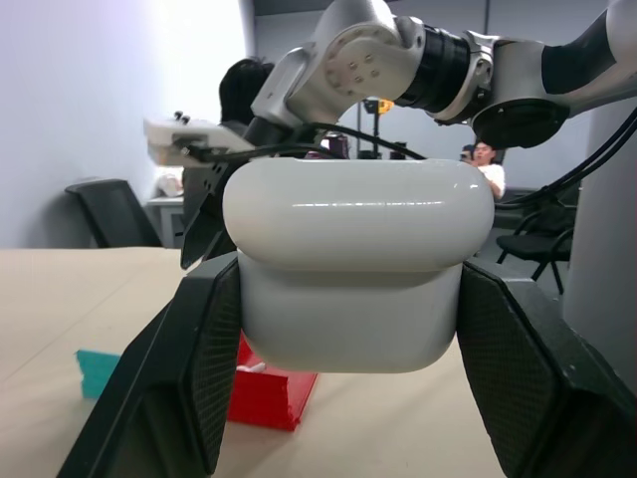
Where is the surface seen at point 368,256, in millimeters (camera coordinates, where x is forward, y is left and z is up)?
(77, -10, -3)

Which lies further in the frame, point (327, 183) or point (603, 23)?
point (603, 23)

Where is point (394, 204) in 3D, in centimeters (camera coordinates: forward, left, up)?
(7.6, -1.5, 0.7)

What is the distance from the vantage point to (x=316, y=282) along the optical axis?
84 millimetres

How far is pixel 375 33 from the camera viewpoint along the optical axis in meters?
0.27

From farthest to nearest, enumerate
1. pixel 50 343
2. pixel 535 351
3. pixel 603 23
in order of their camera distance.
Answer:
pixel 50 343 → pixel 603 23 → pixel 535 351

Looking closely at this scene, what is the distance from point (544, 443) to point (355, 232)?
0.154 ft

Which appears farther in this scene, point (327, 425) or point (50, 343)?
point (50, 343)

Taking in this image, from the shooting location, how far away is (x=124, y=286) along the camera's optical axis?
55.9 centimetres

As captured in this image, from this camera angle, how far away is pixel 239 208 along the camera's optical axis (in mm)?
79

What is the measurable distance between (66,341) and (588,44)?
53.6 cm

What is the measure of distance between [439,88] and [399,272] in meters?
0.27

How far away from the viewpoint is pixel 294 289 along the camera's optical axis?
0.08 m

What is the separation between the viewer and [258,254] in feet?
0.26

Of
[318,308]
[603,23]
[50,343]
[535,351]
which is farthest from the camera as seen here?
[50,343]

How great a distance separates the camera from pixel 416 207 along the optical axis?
75mm

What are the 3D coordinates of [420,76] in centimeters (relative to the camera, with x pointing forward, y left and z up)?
(30.1, -7.9, 12.7)

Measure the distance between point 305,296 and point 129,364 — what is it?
0.04m

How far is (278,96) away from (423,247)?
250mm

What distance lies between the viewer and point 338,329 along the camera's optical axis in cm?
8.6

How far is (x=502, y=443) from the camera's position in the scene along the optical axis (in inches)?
2.81

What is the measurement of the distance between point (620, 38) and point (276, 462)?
36.4cm

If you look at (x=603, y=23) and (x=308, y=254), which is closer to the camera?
(x=308, y=254)
